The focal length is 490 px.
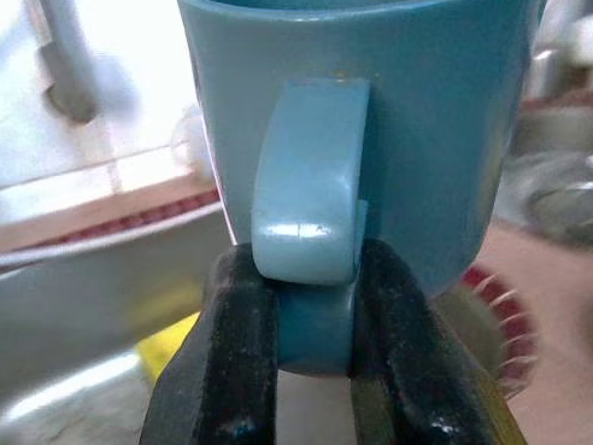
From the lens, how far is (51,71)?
0.389m

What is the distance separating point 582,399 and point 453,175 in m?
0.203

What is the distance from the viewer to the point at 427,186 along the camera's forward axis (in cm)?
10.3

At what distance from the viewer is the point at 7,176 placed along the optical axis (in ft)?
1.514

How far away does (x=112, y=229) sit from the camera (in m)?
0.456

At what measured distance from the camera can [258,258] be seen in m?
0.075

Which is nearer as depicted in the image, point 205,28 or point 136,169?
point 205,28

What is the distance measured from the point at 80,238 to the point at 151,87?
0.178 m

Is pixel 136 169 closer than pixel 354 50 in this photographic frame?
No

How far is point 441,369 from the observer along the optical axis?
0.206 feet

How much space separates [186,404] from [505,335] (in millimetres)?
288

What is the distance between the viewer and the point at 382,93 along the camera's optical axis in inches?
3.37

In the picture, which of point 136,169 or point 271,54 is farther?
point 136,169

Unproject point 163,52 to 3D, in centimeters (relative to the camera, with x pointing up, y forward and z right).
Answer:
(17.8, 50.1, -14.0)

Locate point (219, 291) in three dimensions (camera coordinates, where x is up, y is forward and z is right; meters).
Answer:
(-0.011, 0.075, -0.012)

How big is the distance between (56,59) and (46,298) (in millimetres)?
211

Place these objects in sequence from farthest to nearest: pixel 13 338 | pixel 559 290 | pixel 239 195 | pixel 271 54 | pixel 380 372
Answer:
pixel 13 338 > pixel 559 290 > pixel 239 195 > pixel 271 54 > pixel 380 372

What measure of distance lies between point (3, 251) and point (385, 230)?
0.433 meters

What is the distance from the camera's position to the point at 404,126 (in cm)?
9.1

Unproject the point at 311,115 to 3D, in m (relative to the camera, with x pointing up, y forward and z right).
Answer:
(0.018, 0.081, 0.002)

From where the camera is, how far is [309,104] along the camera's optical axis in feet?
0.271

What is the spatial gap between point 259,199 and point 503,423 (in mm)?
45

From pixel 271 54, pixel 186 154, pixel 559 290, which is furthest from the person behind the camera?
pixel 186 154
